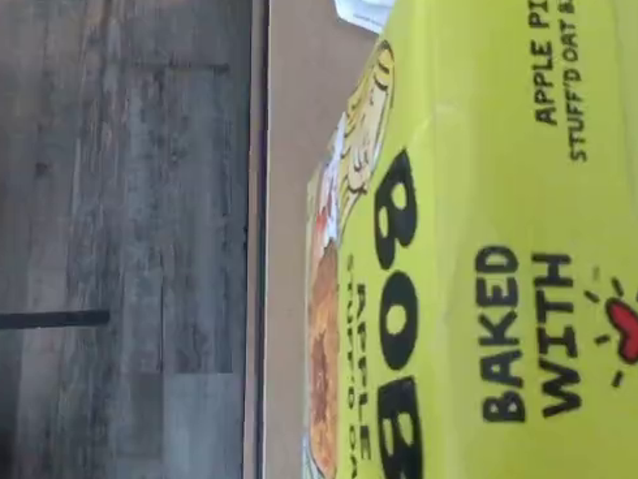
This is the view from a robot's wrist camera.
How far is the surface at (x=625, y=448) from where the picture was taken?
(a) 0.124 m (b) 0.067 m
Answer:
a
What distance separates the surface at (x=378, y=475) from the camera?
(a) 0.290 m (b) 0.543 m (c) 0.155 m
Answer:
c
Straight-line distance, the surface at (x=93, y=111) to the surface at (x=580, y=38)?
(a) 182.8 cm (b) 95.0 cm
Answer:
b
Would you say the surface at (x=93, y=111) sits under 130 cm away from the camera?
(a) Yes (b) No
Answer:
a
